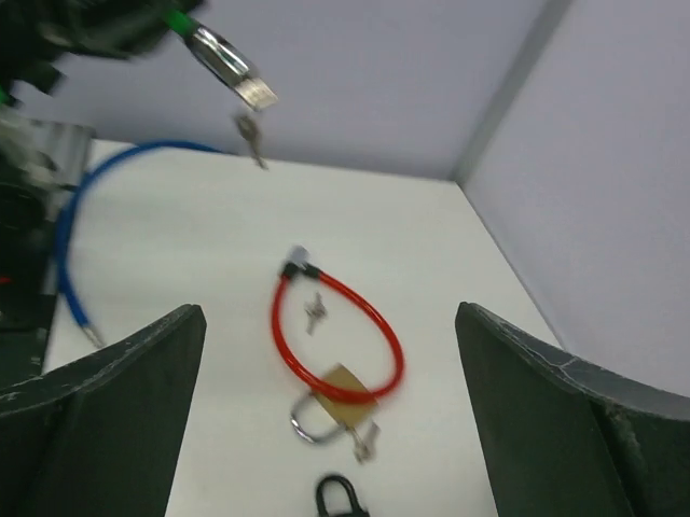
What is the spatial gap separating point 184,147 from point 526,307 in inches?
25.19

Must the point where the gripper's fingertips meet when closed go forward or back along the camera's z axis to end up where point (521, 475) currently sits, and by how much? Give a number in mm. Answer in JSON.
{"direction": "back", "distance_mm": 49}

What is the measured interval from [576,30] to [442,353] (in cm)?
57.3

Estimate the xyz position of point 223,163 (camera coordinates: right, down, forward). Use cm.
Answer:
(-20.9, -16.4, 79.9)

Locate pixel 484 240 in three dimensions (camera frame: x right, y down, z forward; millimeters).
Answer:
(262, -33, 880)

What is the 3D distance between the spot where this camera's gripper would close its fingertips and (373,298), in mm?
534

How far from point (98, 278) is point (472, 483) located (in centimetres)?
49.8

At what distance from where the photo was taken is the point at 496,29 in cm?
80.9

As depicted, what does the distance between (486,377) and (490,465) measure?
2.3 centimetres

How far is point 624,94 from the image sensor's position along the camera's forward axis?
687 mm

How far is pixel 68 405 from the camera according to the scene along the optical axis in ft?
0.241

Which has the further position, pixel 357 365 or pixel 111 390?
pixel 357 365

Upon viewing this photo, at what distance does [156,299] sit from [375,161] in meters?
0.548

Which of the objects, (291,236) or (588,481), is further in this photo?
(291,236)

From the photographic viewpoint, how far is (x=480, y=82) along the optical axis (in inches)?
34.52

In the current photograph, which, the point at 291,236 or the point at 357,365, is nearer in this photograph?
the point at 357,365

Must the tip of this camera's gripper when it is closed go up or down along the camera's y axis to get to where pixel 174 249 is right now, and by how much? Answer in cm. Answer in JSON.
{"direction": "up", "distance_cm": 3.0}

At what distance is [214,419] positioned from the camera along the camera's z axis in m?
0.480

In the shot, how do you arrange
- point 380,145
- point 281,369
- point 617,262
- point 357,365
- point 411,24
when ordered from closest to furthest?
point 281,369 → point 357,365 → point 617,262 → point 411,24 → point 380,145

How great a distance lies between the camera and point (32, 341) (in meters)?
0.475

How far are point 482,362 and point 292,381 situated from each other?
442 millimetres

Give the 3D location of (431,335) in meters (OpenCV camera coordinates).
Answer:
(0.123, 0.109, 0.664)

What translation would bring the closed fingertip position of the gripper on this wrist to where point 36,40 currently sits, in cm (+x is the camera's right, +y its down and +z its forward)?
(-22.7, -18.1, 19.4)

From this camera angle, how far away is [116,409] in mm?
89

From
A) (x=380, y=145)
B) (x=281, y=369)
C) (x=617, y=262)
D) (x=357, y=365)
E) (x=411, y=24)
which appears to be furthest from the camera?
(x=380, y=145)

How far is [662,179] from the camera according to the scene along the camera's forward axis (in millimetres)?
632

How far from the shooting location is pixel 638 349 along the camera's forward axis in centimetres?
65.3
